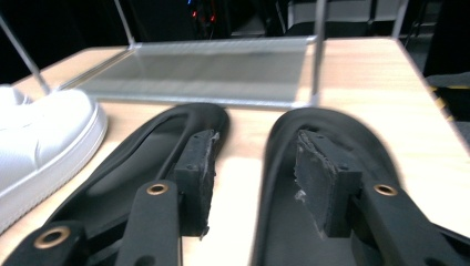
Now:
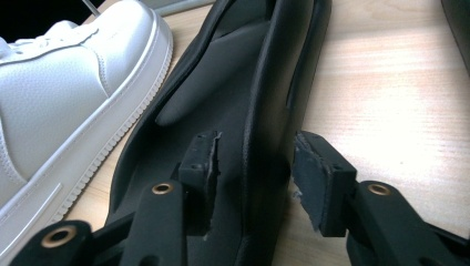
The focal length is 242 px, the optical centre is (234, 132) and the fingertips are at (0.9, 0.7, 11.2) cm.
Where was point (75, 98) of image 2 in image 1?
[6, 167]
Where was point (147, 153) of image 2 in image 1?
[70, 217]
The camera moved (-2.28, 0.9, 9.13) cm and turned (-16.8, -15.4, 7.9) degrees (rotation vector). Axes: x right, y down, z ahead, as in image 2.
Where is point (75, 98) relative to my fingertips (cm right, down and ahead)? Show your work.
In image 1: (6, 167)
Lens distortion: small
Corrected for the turn = (6, 167) rotated by (16.8, 15.4, -7.9) degrees = (109, 117)
Parallax in x = 109 - 75 = 34 px
Pixels from centre = 109 - 234 = -125 px
Depth = (focal length · move right - pixels from centre · move ahead) / parallax = (242 · (-2.28) - (-125) · 9.13) / 34 = (-551.76 - (-1141.25)) / 34 = 589.49 / 34 = 17.3 cm
Right of the camera ≈ -11.5 cm
Down from the camera ≈ -2.5 cm
From the fingertips = (right, down, depth) - fingertips = (-11.5, -2.5, 17.3) - (0.9, 0.7, 11.2) = (-12.4, -3.2, 6.1) cm
Between the fingers? no
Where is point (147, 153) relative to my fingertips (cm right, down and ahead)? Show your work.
In image 1: (70, 217)
Lens distortion: too large to triangulate
Depth by eye ≈ 16.1 cm
Right of the camera = (x - centre x) · depth / focal length = (147 - 234) · 16.1 / 242 = -5.8 cm
Down from the camera = (y - centre y) · depth / focal length = (153 - 132) · 16.1 / 242 = 1.4 cm
From the fingertips = (right, down, depth) - fingertips = (-5.8, 1.4, 16.1) - (0.9, 0.7, 11.2) = (-6.7, 0.7, 4.9) cm
Between the fingers? no
